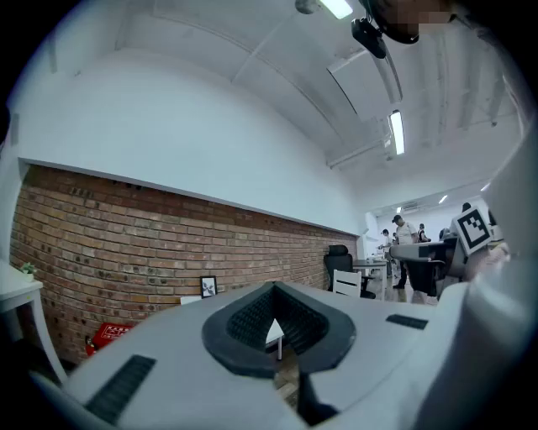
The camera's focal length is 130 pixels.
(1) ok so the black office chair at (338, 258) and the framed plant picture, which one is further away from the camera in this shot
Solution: The black office chair, I'd say.
